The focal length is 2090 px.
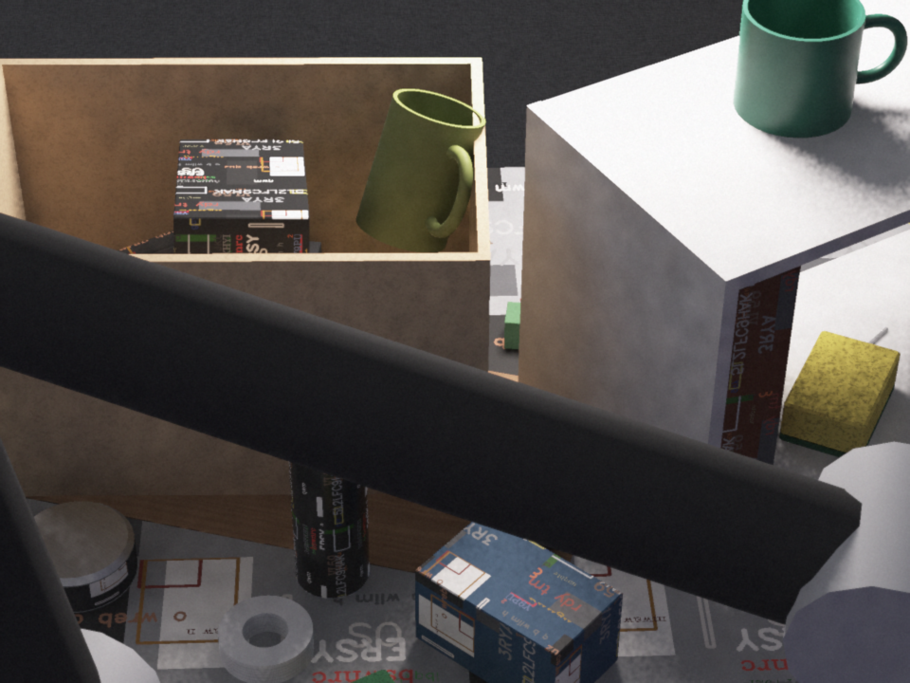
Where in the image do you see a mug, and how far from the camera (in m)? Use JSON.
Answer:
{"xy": [420, 172], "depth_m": 1.534}

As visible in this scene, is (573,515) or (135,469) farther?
(135,469)

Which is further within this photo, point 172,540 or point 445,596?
point 172,540

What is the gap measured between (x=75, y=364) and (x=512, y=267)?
2.726 ft

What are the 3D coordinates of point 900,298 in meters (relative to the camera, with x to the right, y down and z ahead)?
(0.370, -0.036, 1.738)

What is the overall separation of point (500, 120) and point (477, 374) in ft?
7.82

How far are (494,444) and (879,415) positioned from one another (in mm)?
699

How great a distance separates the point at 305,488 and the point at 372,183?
0.26m

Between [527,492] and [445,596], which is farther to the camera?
[445,596]

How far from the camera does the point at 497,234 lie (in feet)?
5.99

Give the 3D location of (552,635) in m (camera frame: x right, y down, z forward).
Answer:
(0.064, 0.192, 1.372)

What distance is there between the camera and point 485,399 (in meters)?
0.99

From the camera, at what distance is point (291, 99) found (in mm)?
1645

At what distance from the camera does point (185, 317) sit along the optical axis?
0.99 m

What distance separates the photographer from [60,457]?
1.54 m

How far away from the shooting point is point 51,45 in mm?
3530

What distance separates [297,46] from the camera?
11.580ft

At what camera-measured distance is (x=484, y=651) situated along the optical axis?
4.628ft
